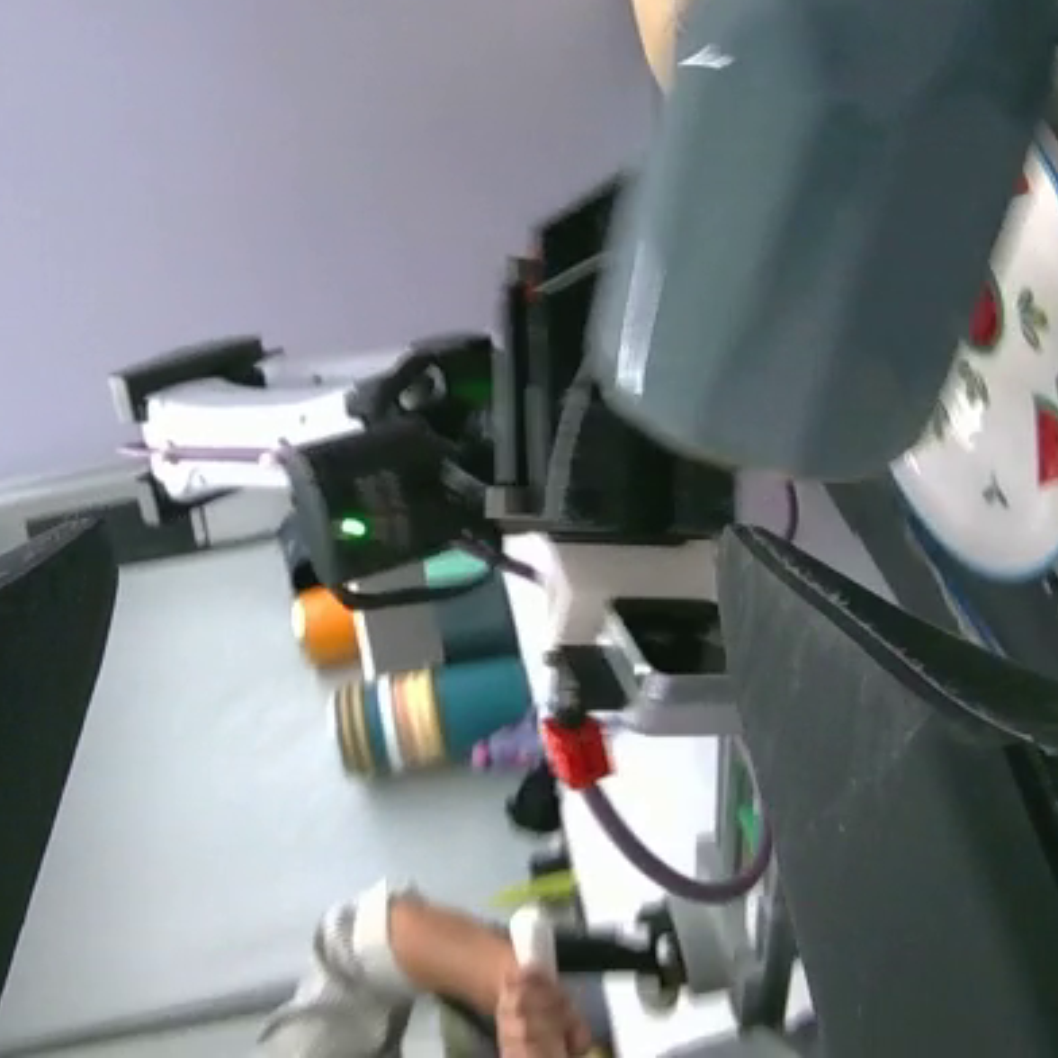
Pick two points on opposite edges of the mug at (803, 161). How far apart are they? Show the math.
Actual size ≈ 7.0 cm
Edges: (659, 108), (996, 232)
Size in the image = √((996 − 659)² + (232 − 108)²) = 359 px
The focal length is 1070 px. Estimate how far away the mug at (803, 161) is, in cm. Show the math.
Depth = focal length × actual size / size in the image = 1070 × 7.0 / 359 = 20.9 cm
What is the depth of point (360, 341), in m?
1.015
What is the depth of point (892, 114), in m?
0.189
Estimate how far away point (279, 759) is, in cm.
350.0
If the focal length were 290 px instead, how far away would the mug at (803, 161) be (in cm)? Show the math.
Depth = focal length × actual size / size in the image = 290 × 7.0 / 359 = 5.7 cm
